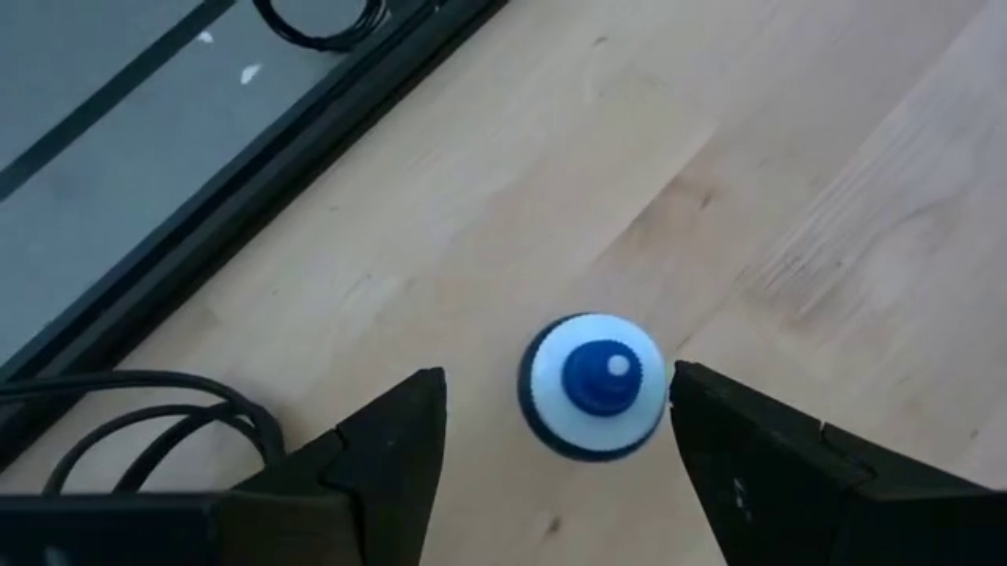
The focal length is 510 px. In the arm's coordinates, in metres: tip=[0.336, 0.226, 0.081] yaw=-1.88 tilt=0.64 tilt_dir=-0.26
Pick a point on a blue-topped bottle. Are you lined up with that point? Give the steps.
Blue-topped bottle: at (593, 385)
Going straight down, the gripper lands at: (554, 377)
Offset right in the image ≈ 0.006 m
Offset up in the image ≈ -0.003 m
Image right, in the arm's axes = (cos(yaw), sin(yaw)) = (cos(-1.88), sin(-1.88)) = (-0.304, -0.953)
Image up, in the arm's axes = (-sin(yaw), cos(yaw)) = (0.953, -0.304)
Move = offset right × image right + offset up × image up = 0.006 × (-0.304, -0.953) + (-0.003) × (0.953, -0.304) = (-0.005, -0.005) m
New position = tip + move = (0.336, 0.226) + (-0.005, -0.005) = (0.331, 0.221) m
Distance to move = √((-0.005)² + (-0.005)²) = 0.007 m
Lined up (within 0.02 m)? 0.007 < 0.02, so yes
